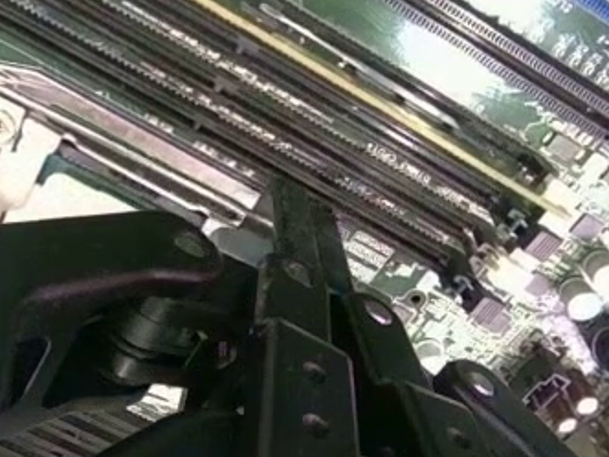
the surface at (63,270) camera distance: 9.0 centimetres
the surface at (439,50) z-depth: 16.8 centimetres
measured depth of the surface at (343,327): 12.3 centimetres
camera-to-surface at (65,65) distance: 16.7 centimetres
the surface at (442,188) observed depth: 18.2 centimetres
